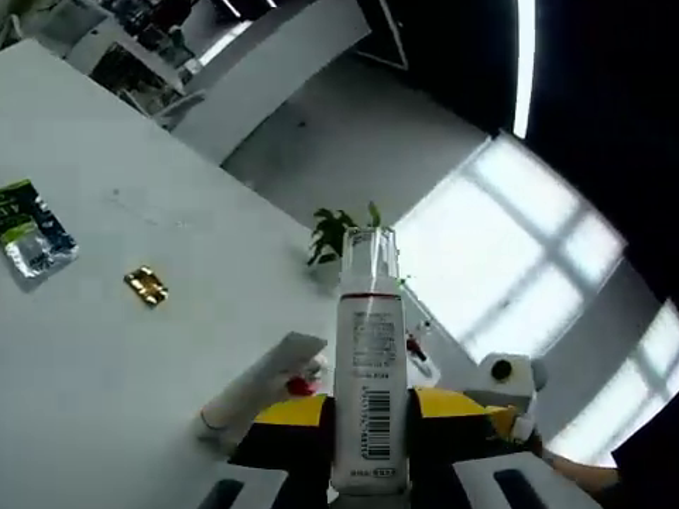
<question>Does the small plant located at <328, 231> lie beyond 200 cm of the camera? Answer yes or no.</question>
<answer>no</answer>
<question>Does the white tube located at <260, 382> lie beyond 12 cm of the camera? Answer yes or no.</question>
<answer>yes</answer>
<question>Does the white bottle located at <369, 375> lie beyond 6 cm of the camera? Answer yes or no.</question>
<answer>yes</answer>
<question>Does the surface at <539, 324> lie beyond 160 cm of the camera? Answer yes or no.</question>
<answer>yes</answer>
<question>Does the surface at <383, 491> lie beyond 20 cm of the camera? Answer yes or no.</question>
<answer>no</answer>
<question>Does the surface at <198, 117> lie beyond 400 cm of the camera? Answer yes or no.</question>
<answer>no</answer>
